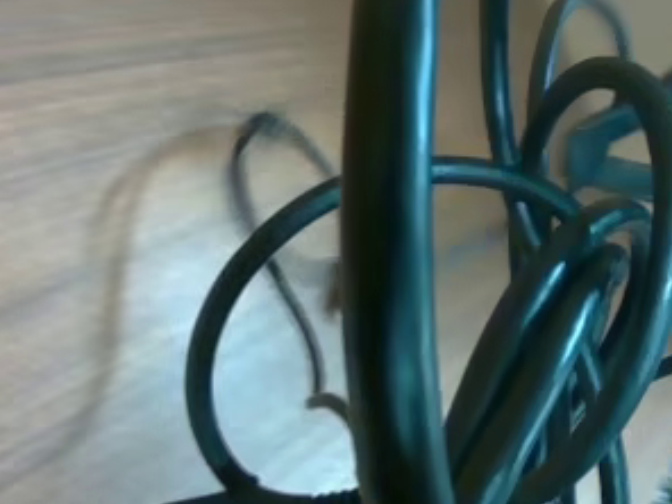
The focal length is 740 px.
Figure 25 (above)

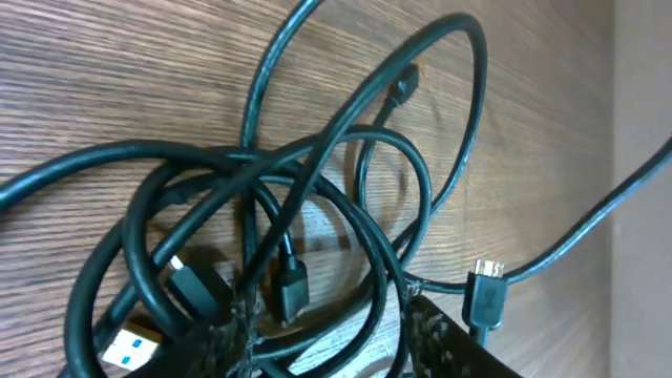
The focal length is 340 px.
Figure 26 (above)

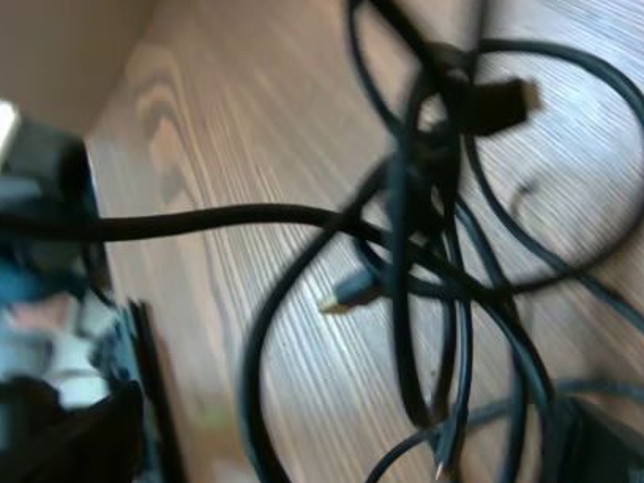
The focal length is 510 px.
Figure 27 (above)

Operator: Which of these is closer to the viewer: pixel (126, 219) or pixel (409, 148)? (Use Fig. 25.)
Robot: Pixel (409, 148) is closer.
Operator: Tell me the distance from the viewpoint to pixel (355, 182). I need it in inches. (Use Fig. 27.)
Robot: Close to 14.6 in.
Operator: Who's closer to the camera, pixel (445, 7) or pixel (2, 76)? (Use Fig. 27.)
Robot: Pixel (445, 7) is nearer.
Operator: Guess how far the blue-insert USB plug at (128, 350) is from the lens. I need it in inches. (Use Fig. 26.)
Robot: Roughly 4.0 in.
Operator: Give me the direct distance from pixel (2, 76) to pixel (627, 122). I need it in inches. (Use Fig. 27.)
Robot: The distance is about 31.1 in.
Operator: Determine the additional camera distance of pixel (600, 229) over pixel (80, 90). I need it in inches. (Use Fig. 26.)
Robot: My estimate is 16.4 in.
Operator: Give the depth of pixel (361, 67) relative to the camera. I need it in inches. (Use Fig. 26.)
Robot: Depth: 7.1 in.
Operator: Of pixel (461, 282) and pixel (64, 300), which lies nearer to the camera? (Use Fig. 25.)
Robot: Pixel (64, 300), it seems.
